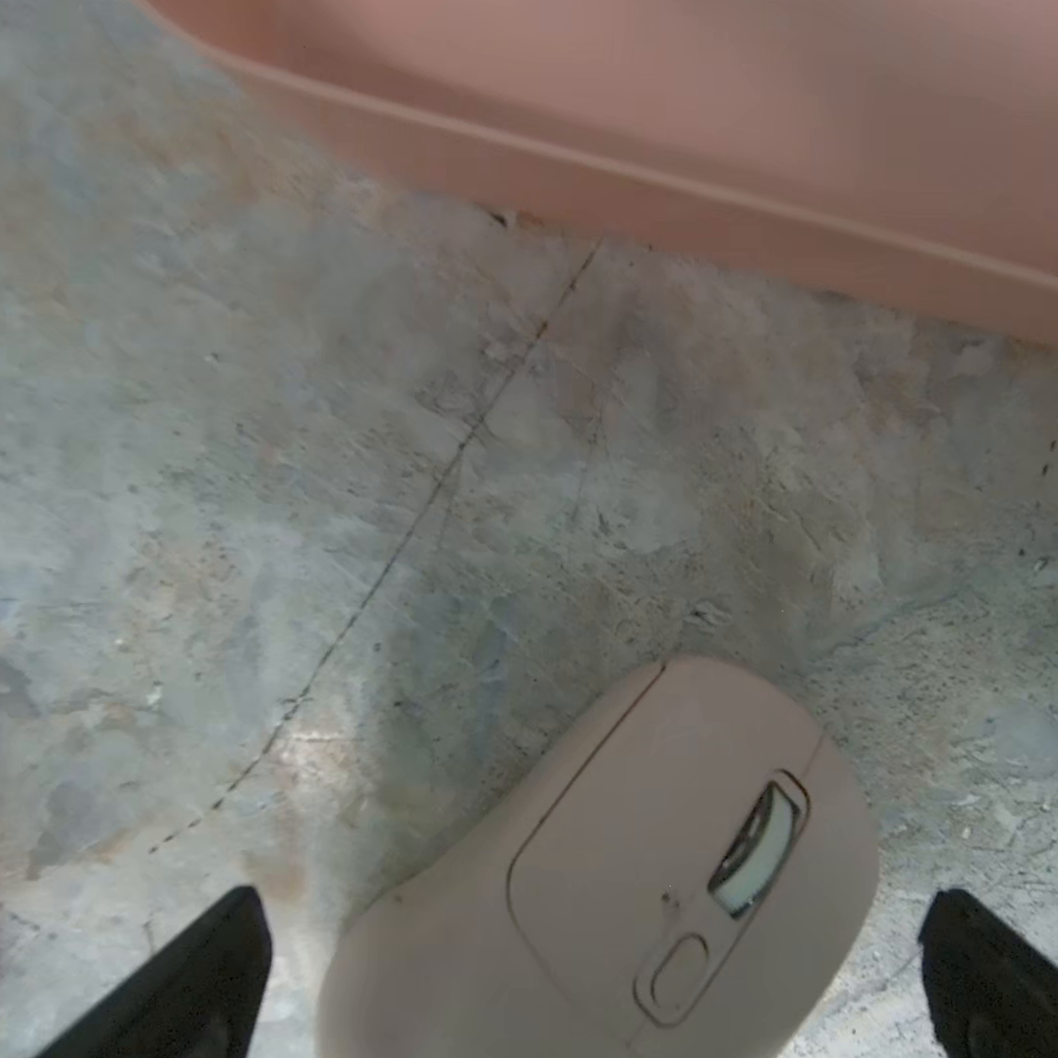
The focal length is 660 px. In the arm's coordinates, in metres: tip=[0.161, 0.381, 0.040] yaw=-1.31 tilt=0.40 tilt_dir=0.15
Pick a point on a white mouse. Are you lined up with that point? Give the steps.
White mouse: pixel (575, 986)
Where the gripper would land: (583, 916)
Error right in the picture ~ -0.001 m
Error up in the picture ~ -0.009 m
Picture right, in the arm's axes = (cos(yaw), sin(yaw)) = (cos(-1.31), sin(-1.31)) = (0.258, -0.966)
Picture up, in the arm's axes = (-sin(yaw), cos(yaw)) = (0.966, 0.258)
Move = error right * picture right + error up * picture up = -0.001 * (0.258, -0.966) + (-0.009) * (0.966, 0.258) = (-0.009, -0.001) m
New position = tip + move = (0.161, 0.381) + (-0.009, -0.001) = (0.152, 0.380) m
Distance to move = sqrt((-0.009)**2 + (-0.001)**2) = 0.009 m
Lined up (within 0.02 m)? 0.009 < 0.02, so yes
